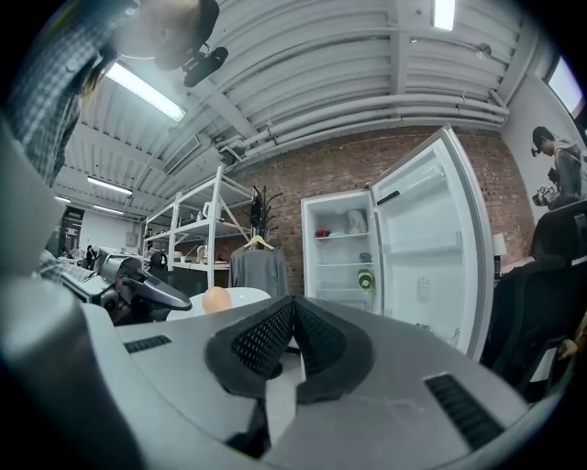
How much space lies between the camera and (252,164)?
2000mm

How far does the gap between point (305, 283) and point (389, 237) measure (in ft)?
1.792

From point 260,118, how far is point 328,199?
1.665m

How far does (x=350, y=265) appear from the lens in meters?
1.147

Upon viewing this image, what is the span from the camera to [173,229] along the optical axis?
4.895 ft

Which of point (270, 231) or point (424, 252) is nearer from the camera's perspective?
point (424, 252)

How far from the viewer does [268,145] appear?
1.584 meters

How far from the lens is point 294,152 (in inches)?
67.67

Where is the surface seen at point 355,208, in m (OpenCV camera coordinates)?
(0.451, -0.174, 1.000)

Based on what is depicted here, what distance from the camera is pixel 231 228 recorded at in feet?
4.871

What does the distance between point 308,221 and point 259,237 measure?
1.462 ft

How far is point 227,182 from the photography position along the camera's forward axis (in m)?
1.452

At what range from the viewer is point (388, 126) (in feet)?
4.069

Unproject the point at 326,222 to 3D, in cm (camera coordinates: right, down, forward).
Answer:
(27.6, -8.2, 121.8)

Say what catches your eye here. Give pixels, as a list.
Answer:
- plate (241, 296)

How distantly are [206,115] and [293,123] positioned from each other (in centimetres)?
123.3

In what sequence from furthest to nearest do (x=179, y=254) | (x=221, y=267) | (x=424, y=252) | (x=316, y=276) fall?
(x=179, y=254) → (x=221, y=267) → (x=316, y=276) → (x=424, y=252)

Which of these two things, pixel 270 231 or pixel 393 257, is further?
pixel 270 231
